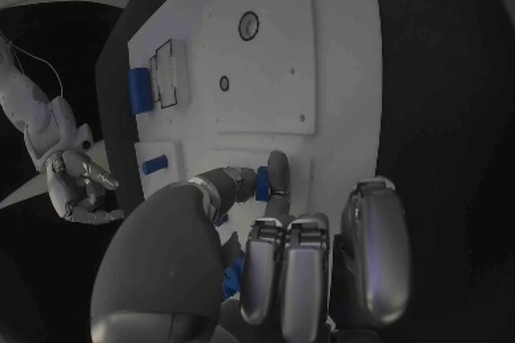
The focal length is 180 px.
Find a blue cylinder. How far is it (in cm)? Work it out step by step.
Pixel: (140, 93)
Edge pixels: (137, 68), (142, 111)
Apparent size = sqrt((142 - 137)^2 + (111 - 68)^2) = 43 px
Real size ≈ 5.8 cm
Depth = focal length * real size / apparent size = 180 * 5.8 / 43 = 24.3 cm
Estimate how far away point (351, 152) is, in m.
0.123
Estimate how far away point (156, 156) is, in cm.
28.5
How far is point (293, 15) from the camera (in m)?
0.110
